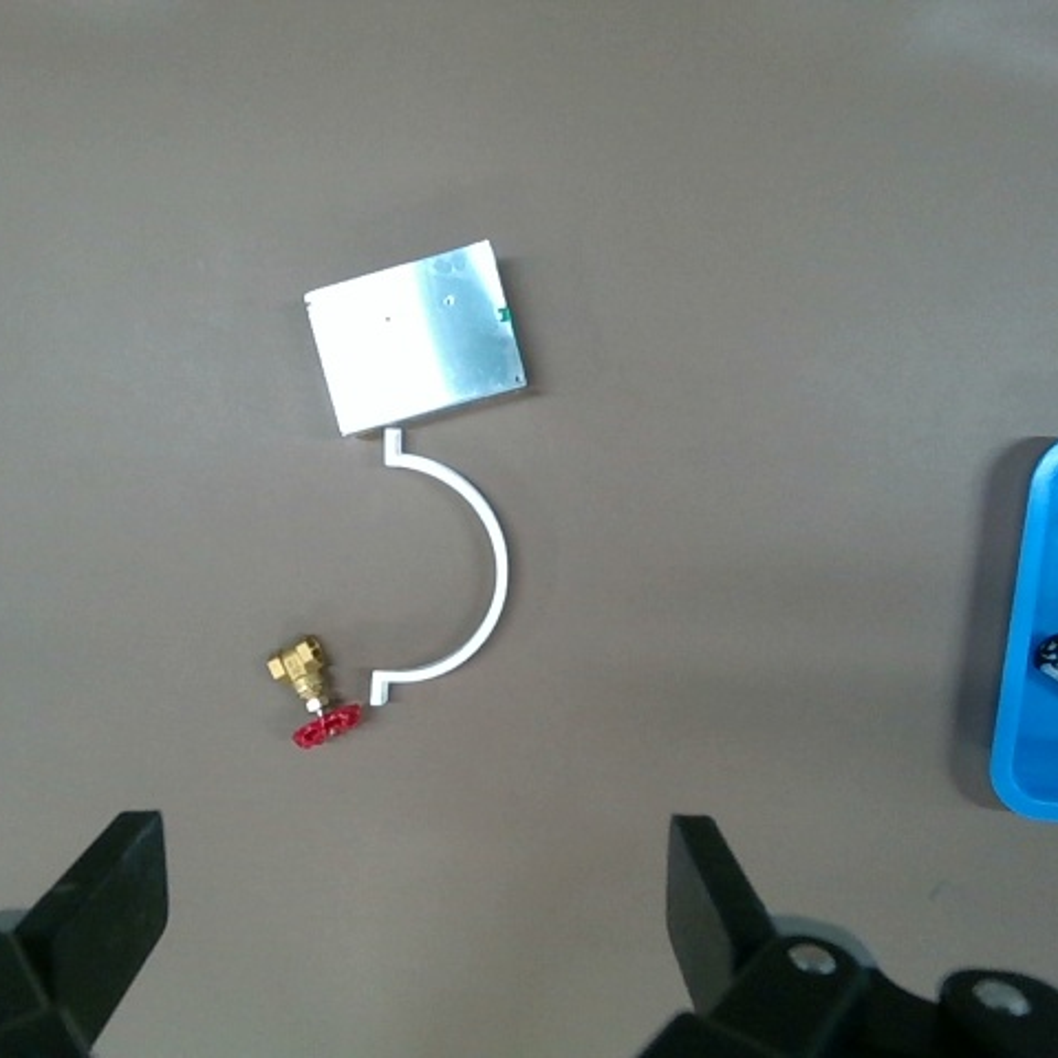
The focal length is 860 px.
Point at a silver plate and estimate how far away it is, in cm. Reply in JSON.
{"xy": [415, 340], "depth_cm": 57.2}
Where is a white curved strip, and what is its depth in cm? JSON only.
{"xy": [397, 457], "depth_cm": 59.7}
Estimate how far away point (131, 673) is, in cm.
64.7
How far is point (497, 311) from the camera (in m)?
0.56
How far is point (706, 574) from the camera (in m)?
0.61
